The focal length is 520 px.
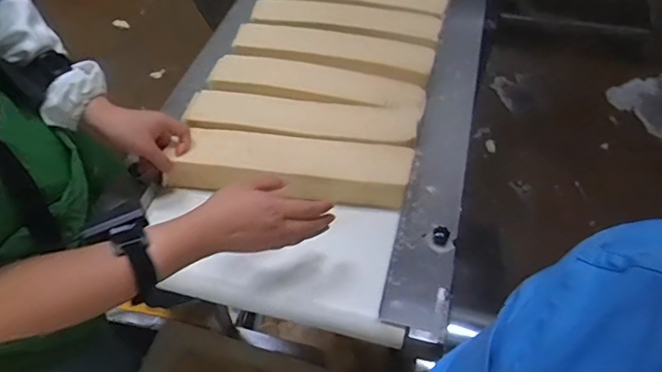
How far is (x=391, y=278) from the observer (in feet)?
2.310

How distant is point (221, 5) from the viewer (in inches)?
72.61

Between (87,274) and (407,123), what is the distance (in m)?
0.519

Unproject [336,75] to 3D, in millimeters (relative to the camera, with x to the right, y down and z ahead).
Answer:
(10, -200, 934)

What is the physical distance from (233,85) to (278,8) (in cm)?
28.5

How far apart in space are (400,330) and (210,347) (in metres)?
0.627

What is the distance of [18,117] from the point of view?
0.653 m

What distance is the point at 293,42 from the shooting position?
3.254 ft

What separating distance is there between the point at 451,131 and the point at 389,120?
0.458ft

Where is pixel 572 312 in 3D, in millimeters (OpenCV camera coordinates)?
(110, 58, 235)

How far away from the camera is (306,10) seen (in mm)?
1090

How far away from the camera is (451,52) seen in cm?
101.2

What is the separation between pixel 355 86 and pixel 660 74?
1948 mm

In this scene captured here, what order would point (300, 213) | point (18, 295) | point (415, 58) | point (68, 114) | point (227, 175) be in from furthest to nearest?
point (415, 58)
point (227, 175)
point (68, 114)
point (300, 213)
point (18, 295)

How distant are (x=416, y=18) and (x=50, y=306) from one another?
83.6cm

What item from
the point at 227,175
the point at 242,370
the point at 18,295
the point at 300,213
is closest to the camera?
the point at 18,295

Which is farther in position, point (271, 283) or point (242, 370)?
point (242, 370)

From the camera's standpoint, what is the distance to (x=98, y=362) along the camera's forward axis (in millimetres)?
1056

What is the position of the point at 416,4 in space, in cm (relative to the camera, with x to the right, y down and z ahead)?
(17.4, -36.7, 104.6)

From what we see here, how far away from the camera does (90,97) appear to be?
0.695 metres

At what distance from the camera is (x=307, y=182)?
2.513ft

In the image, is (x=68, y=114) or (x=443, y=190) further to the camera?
(x=443, y=190)

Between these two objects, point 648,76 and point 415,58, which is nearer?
point 415,58
